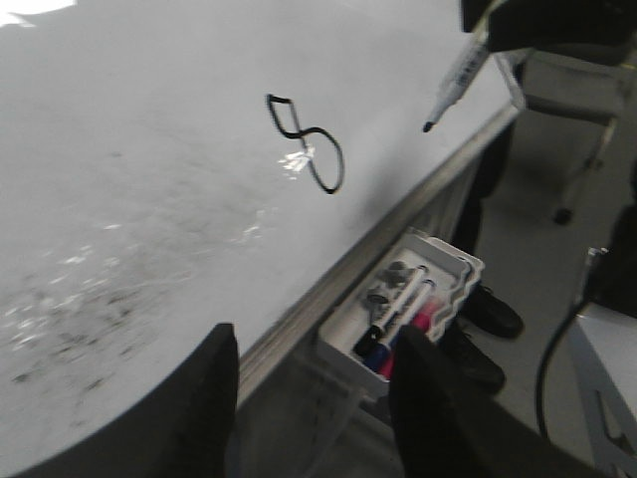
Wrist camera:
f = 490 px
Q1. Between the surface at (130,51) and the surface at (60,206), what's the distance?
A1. The estimated distance from the surface at (60,206) to the surface at (130,51) is 90 millimeters.

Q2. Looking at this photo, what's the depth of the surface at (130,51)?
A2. The z-distance from the camera to the surface at (130,51) is 255 millimeters.

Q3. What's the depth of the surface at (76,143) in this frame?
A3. The camera sees the surface at (76,143) at a depth of 228 millimeters.

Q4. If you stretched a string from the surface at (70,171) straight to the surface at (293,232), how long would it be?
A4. The 3D distance between the surface at (70,171) and the surface at (293,232) comes to 131 millimeters.

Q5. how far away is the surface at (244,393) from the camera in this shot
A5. The distance from the camera to the surface at (244,393) is 250 millimeters.

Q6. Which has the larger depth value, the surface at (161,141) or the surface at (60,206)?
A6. As for the surface at (161,141) and the surface at (60,206), the farther away is the surface at (161,141).

